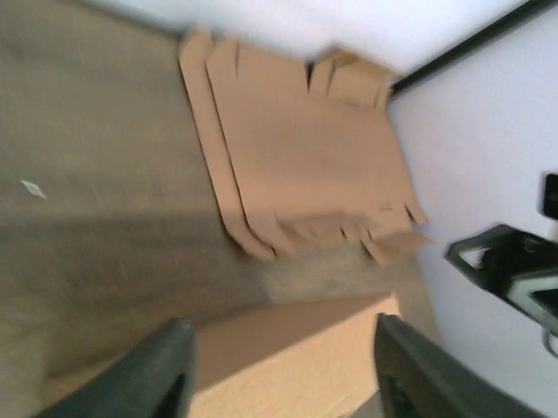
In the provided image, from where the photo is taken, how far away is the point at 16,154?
31.3 centimetres

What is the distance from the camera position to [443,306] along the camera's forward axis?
2.708 ft

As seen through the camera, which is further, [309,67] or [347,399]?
[309,67]

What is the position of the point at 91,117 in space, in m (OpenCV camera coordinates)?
(-0.210, -0.104, 0.373)

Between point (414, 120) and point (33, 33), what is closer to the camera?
point (33, 33)

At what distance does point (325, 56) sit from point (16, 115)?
0.55 metres

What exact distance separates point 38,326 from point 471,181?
0.82 metres

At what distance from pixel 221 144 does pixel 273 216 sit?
12.7cm

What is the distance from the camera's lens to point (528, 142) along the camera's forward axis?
0.70 m

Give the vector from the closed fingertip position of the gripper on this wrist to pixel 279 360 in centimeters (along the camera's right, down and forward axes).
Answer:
(-0.3, 5.9, 12.1)

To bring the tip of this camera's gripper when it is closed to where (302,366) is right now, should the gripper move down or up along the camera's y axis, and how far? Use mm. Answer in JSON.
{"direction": "down", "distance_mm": 68}

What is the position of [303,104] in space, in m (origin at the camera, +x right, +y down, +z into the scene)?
(0.041, -0.204, 0.651)

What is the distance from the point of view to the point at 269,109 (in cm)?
57.8

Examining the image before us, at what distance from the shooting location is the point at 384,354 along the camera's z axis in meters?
0.09

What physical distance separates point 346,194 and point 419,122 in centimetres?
35.4

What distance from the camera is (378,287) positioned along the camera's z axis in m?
0.64

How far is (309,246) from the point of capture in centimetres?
52.1

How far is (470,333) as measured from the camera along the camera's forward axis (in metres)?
0.78

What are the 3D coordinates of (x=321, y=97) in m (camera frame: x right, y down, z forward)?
(0.080, -0.236, 0.705)

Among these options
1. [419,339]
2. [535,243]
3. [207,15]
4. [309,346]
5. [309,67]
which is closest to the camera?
[419,339]

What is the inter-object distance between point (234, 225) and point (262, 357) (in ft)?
0.84

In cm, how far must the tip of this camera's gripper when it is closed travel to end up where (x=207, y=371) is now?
14.1

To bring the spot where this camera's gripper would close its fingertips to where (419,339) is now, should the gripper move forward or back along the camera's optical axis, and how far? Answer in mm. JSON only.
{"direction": "back", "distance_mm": 20}

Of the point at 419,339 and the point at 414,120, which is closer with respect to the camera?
the point at 419,339

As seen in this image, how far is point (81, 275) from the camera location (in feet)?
1.05

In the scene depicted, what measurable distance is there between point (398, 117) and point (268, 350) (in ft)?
2.67

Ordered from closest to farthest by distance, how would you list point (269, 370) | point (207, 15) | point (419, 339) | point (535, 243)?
point (419, 339) → point (269, 370) → point (535, 243) → point (207, 15)
